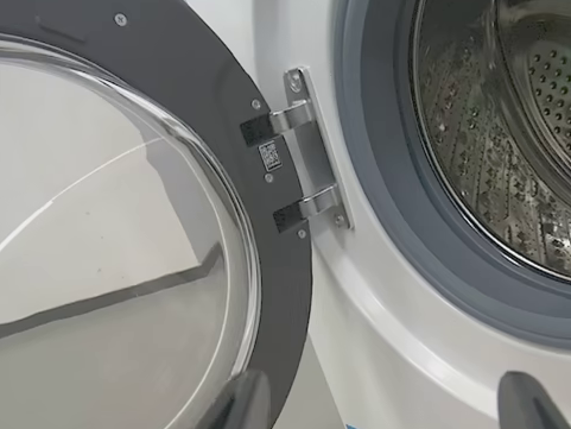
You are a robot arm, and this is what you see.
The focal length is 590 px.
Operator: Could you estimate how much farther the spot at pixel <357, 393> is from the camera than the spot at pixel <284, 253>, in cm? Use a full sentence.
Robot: Measured from the camera, the spot at pixel <357, 393> sits behind the spot at pixel <284, 253> by 9.6 centimeters.
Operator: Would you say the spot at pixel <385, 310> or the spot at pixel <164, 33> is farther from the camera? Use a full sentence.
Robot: In terms of distance to the camera, between the spot at pixel <385, 310> and the spot at pixel <164, 33> the larger belongs to the spot at pixel <385, 310>.
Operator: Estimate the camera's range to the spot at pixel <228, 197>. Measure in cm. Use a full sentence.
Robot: From where the picture was taken, the spot at pixel <228, 197> is about 45.3 centimeters away.
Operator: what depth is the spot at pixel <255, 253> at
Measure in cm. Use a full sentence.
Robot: Along the camera's viewing axis, the spot at pixel <255, 253> is 46.5 centimeters out.
